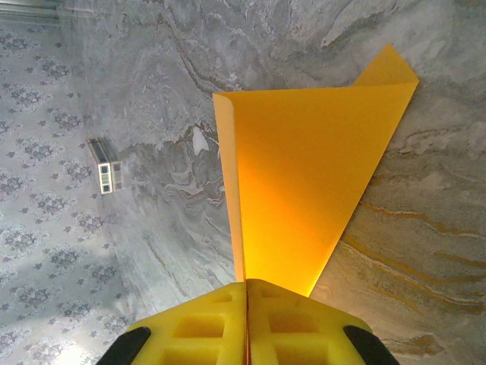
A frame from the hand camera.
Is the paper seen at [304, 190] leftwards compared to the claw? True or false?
false
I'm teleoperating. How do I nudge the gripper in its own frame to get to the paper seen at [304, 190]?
right by 0.7 inches; up by 1.2 inches; forward by 0.6 inches
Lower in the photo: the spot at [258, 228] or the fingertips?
the fingertips
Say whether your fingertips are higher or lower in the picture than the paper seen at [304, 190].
lower
